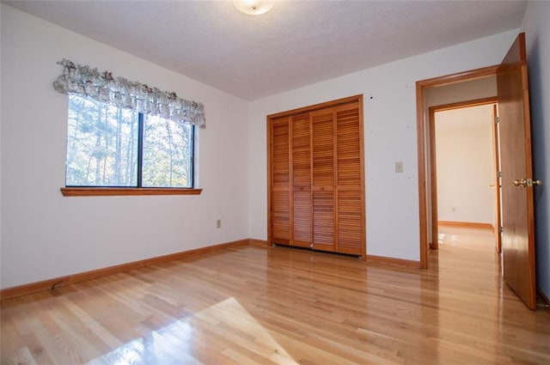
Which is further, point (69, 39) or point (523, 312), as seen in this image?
point (69, 39)

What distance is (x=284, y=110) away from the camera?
3.85m

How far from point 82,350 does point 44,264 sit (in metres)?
1.25

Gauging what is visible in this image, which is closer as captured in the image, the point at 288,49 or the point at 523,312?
the point at 523,312

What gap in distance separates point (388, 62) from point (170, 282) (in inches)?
128

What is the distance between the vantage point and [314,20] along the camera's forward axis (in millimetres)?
2188

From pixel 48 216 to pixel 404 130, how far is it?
3.51 meters

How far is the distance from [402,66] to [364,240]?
203 cm

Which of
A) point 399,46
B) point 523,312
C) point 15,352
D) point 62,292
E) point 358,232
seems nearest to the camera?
point 15,352

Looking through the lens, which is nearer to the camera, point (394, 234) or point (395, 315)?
point (395, 315)

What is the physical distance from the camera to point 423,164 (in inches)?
109

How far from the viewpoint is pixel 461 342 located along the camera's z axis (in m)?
1.37

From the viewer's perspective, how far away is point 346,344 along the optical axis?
53.4 inches

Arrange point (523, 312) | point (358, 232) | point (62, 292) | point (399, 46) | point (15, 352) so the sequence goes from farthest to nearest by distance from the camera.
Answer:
point (358, 232)
point (399, 46)
point (62, 292)
point (523, 312)
point (15, 352)

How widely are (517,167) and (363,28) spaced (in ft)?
5.44

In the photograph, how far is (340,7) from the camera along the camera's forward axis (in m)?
2.04

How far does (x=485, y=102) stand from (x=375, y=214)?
1988 millimetres

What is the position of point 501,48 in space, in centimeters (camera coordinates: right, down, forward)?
(212, -126, 244)

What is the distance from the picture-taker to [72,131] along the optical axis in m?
2.35

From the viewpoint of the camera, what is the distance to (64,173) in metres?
2.28

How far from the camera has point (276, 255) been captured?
3367mm

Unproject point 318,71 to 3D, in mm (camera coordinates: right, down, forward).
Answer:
(530, -1355, 3180)

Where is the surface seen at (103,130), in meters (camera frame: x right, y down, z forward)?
(-1.69, -0.51, 2.56)
